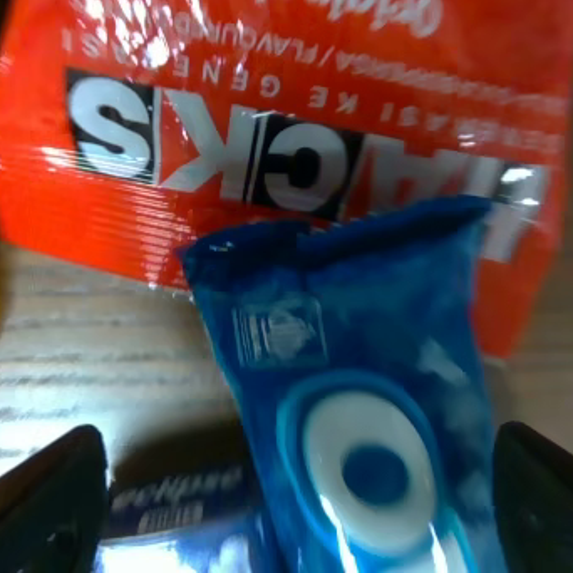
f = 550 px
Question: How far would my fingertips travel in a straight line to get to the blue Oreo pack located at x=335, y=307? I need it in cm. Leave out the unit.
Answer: 2.9

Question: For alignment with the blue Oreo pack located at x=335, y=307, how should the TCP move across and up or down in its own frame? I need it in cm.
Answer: right: 0.8, then up: 2.6

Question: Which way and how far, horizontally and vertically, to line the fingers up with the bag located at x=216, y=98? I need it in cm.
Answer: left: 1.2, then up: 5.9

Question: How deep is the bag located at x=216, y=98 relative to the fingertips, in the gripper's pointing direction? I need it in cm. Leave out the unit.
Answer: 2.2

